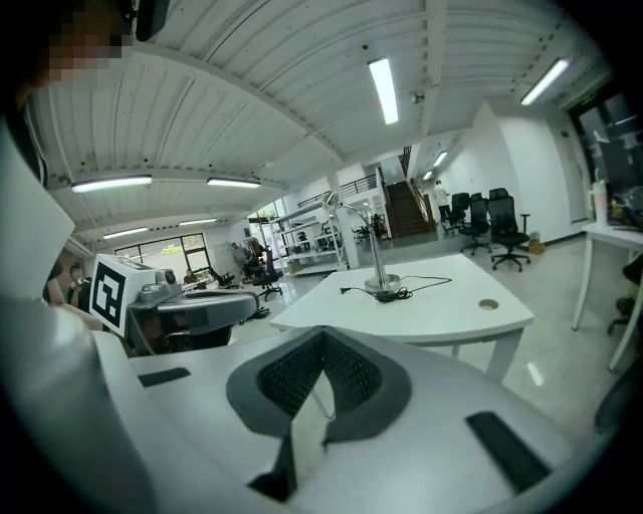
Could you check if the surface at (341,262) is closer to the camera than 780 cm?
Yes.
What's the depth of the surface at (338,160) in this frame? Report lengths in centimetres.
336.0 cm.
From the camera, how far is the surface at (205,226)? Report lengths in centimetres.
543.1 cm.
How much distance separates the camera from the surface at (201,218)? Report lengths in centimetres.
448.1 cm.
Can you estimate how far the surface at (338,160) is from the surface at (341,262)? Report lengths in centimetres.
249.8 cm.
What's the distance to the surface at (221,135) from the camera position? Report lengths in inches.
65.9 in.
